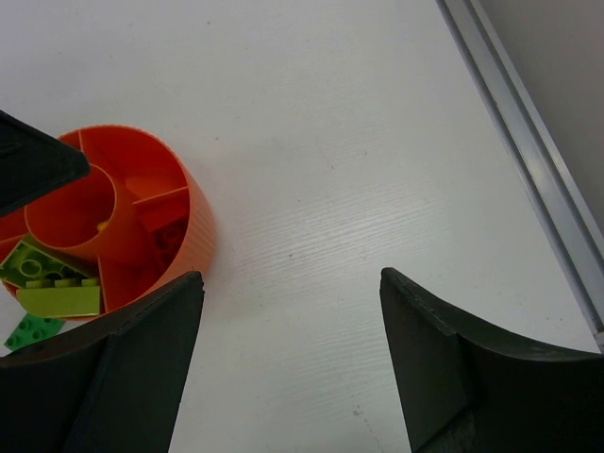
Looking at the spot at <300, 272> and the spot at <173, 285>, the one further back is the spot at <300, 272>.
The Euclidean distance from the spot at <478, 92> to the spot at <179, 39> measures 34cm.
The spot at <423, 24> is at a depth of 43cm.
